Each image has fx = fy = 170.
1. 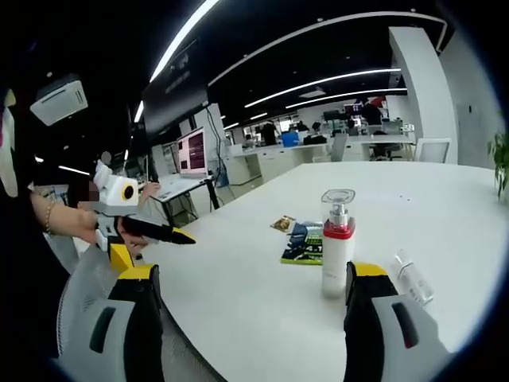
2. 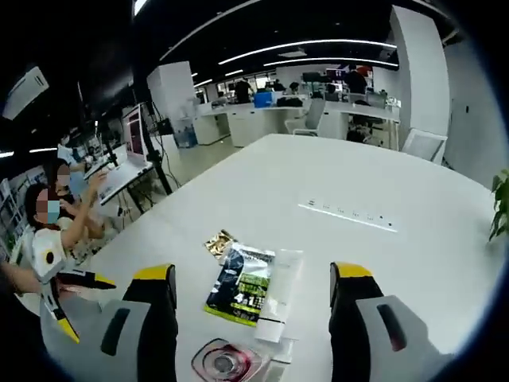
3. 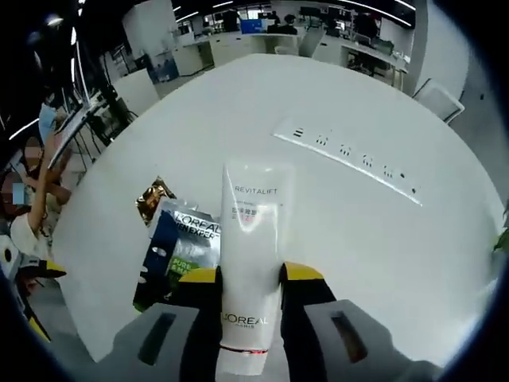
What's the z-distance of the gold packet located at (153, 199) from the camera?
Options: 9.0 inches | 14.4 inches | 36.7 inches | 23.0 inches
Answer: 9.0 inches
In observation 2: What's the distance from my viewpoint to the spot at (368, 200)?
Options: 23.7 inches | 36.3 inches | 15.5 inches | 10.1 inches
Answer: 15.5 inches
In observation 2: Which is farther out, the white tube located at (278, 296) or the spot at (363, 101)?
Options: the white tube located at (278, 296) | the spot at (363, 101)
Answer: the spot at (363, 101)
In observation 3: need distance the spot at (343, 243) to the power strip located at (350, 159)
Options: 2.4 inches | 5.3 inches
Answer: 5.3 inches
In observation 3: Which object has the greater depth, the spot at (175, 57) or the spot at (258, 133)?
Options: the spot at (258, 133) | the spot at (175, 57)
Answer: the spot at (175, 57)
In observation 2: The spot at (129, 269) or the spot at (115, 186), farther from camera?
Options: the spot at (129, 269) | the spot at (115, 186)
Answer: the spot at (115, 186)
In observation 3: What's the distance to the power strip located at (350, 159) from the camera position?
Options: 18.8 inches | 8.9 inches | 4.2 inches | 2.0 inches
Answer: 8.9 inches
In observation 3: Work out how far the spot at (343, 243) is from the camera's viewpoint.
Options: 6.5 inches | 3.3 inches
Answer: 6.5 inches
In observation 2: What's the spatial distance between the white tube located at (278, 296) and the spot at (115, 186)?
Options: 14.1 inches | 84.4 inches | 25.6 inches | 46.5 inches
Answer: 25.6 inches
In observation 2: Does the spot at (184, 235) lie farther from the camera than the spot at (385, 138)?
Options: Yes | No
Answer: No
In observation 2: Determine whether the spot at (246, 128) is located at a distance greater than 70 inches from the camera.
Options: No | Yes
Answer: Yes
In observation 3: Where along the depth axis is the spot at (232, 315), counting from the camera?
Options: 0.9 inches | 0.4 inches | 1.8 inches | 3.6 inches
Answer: 3.6 inches
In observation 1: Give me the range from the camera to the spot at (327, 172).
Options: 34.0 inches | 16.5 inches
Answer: 34.0 inches
